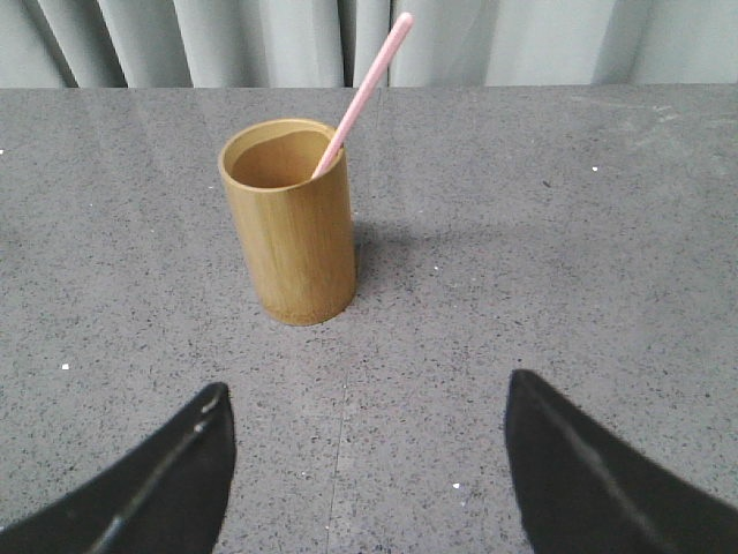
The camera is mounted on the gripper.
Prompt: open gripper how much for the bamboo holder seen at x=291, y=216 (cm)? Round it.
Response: 7 centimeters.

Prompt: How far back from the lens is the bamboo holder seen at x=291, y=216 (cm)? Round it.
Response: 35 centimeters.

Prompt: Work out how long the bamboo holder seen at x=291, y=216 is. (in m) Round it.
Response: 0.15 meters.

